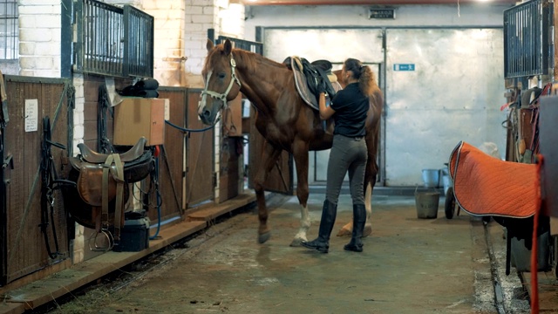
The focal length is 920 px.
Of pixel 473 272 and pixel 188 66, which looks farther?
pixel 188 66

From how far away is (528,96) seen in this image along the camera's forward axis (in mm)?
7648

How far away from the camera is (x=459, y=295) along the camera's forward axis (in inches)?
259

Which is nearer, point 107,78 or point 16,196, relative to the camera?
point 16,196

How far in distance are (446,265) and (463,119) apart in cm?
606

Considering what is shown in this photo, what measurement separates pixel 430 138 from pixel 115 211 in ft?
25.5

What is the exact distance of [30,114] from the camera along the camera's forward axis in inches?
247

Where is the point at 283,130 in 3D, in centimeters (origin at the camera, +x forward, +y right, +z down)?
(862, 4, -25)

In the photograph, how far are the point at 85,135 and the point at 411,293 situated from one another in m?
2.81

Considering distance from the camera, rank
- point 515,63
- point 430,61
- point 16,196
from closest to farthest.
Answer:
point 16,196 < point 515,63 < point 430,61

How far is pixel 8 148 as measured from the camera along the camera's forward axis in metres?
5.96

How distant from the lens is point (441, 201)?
12.8 meters

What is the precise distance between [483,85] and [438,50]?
0.82m

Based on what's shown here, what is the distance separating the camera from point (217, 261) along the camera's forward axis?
7.95 metres

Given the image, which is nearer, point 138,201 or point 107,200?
point 107,200

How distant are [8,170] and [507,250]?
3374mm

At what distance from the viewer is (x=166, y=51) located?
10.4m

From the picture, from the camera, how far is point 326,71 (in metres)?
9.39

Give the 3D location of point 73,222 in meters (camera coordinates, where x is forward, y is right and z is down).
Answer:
(6.90, -1.54, 0.49)

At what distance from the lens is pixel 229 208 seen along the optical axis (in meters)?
10.8

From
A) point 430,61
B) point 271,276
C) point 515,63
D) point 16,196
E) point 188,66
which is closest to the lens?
point 16,196

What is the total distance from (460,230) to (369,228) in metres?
1.09

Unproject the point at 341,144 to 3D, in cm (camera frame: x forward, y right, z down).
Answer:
(801, 54, -11)
